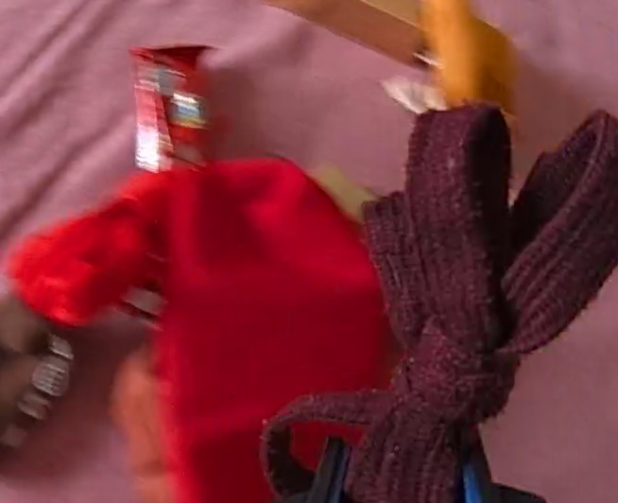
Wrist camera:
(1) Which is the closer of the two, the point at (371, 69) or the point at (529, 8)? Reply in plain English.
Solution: The point at (371, 69).
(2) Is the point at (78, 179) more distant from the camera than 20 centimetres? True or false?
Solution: true
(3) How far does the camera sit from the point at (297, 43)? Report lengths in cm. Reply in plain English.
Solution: Estimated at 39.3 centimetres.
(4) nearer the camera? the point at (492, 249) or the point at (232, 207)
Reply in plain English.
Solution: The point at (492, 249) is closest.
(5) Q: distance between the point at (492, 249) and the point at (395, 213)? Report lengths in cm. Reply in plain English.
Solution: About 1.8 centimetres apart.
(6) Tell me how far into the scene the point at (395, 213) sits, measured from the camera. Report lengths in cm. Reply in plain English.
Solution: The camera is 10.0 centimetres from the point at (395, 213).
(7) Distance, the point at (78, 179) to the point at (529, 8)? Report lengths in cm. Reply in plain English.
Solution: approx 42.5 centimetres
